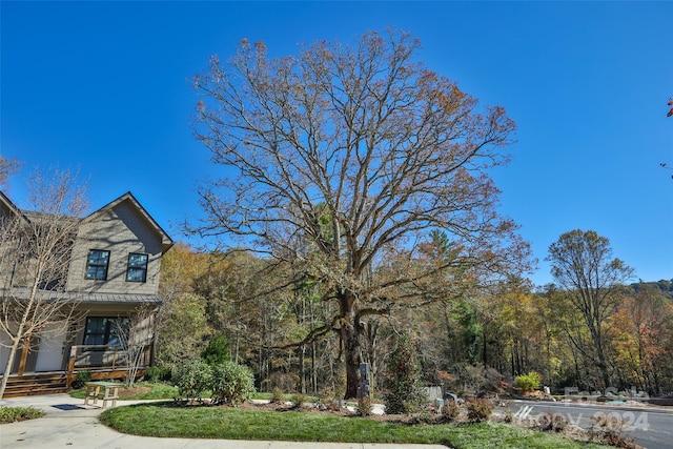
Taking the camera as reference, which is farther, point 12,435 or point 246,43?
point 246,43

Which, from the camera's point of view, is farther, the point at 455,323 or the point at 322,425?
the point at 455,323

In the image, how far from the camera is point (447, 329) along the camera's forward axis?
3259 centimetres

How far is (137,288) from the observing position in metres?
17.8

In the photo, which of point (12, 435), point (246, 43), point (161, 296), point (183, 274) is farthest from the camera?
point (183, 274)

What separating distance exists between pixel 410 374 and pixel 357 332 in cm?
437

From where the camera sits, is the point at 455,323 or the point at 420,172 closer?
the point at 420,172

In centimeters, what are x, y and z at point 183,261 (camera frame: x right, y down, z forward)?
(-1259, 303, 3058)

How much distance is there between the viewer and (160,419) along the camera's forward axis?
7902 millimetres

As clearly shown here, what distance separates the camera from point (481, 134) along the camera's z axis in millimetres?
13180

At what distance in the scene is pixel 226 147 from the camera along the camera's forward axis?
14.0 metres

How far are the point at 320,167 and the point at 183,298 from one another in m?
13.6

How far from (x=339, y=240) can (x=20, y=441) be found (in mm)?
10387

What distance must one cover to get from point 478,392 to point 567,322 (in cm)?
1415

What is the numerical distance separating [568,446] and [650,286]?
3852cm

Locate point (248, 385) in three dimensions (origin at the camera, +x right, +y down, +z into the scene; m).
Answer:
(-2.29, 4.19, 9.68)

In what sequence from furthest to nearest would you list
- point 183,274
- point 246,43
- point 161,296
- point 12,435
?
point 183,274
point 161,296
point 246,43
point 12,435

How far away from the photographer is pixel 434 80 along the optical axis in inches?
522

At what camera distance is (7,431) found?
7.32 metres

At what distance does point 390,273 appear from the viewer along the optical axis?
639 inches

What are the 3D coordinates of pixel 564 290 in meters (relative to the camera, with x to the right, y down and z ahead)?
(19.60, 5.70, 32.00)

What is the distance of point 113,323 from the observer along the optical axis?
56.9 feet

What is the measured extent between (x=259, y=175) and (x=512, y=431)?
36.9ft
